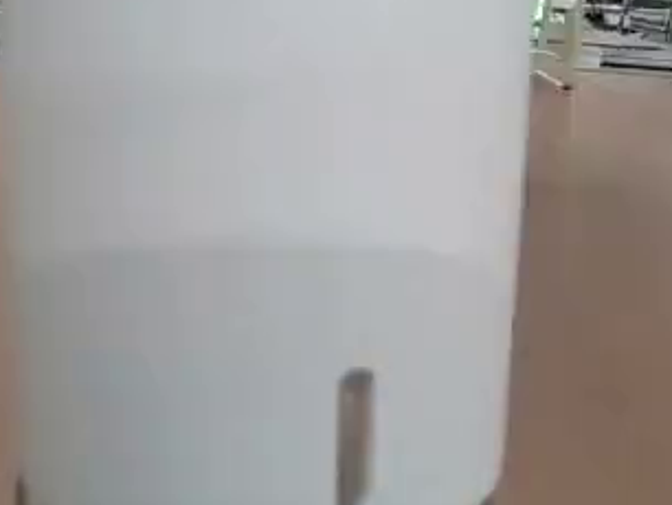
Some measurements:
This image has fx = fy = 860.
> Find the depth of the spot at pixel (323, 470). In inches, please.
3.6 in
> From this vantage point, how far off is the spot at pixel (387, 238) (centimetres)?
8.7 cm
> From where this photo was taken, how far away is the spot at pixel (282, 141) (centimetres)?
8.1 cm
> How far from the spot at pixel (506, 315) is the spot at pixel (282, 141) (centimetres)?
3.9 cm
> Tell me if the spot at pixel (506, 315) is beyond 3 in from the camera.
Yes
